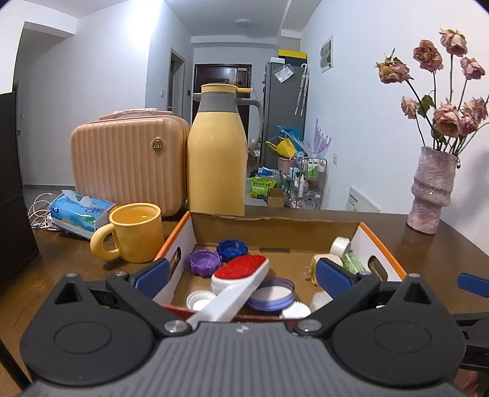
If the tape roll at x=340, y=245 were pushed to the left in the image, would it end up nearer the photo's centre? yes
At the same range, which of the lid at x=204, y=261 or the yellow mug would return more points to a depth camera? the yellow mug
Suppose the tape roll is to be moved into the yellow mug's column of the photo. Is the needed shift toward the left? yes
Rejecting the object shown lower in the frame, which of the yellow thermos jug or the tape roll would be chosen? the yellow thermos jug
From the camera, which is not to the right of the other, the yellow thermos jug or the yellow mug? the yellow mug
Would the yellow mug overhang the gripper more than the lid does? yes
